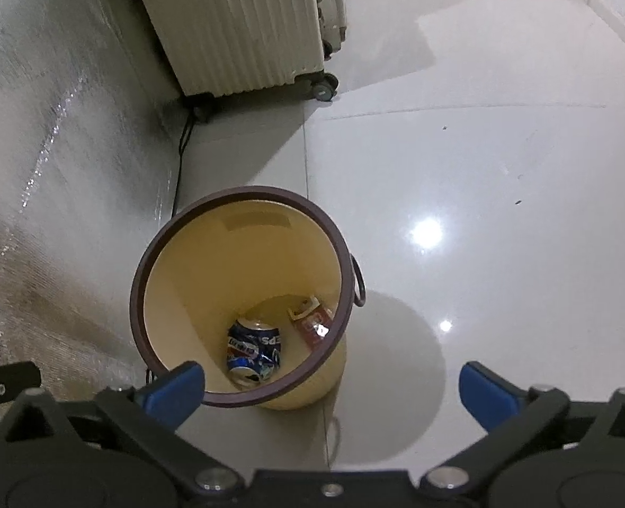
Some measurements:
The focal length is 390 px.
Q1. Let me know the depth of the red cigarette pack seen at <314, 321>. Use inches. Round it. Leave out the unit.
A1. 24

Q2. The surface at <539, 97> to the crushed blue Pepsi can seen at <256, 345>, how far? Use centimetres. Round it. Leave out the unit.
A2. 88

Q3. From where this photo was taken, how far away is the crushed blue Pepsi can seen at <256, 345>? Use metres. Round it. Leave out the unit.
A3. 0.60

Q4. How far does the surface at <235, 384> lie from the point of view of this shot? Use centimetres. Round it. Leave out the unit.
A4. 58

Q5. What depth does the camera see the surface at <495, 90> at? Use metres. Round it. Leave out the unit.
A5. 0.85

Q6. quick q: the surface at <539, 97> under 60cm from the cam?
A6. No.

